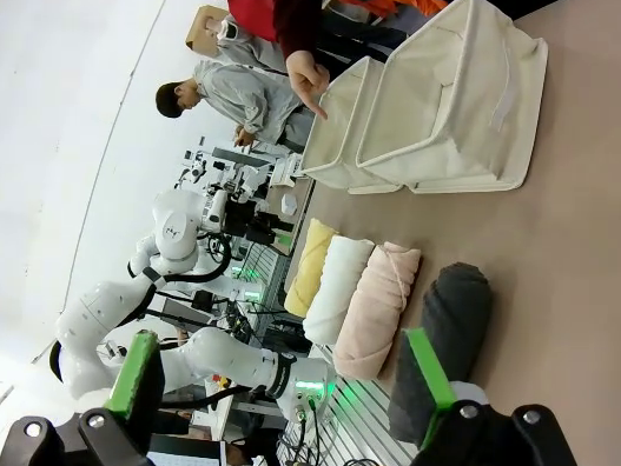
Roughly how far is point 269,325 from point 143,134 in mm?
3657

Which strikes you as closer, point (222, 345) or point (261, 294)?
point (222, 345)

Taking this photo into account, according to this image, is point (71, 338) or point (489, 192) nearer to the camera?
point (489, 192)

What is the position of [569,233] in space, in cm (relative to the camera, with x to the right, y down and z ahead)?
(26.9, 0.1, 38.8)

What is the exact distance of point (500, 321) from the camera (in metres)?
0.45

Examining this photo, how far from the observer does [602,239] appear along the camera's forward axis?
0.34m

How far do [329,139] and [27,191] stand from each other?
484.5 cm

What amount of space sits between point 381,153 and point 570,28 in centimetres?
37.5

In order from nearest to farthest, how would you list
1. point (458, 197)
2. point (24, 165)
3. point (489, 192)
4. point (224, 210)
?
point (489, 192) → point (458, 197) → point (224, 210) → point (24, 165)

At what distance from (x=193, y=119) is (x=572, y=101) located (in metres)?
5.06

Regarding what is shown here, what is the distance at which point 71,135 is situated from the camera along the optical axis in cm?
448.3

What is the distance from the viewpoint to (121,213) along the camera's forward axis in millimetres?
4898

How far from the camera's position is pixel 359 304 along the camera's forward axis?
63.6 centimetres

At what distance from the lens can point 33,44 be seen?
408.9 centimetres

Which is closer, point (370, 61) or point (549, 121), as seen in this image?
point (549, 121)

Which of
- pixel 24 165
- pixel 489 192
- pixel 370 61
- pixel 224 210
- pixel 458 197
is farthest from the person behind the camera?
pixel 24 165

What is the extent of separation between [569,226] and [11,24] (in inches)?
231.88

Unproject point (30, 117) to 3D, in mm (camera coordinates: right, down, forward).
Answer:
(-3365, -1401, 4242)

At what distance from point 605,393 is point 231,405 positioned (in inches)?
86.40

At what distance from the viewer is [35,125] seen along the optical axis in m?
4.29

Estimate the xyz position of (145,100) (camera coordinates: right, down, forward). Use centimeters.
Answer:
(-199.6, -161.7, 476.7)

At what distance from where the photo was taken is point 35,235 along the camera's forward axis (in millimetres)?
4483

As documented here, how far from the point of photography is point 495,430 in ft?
0.31
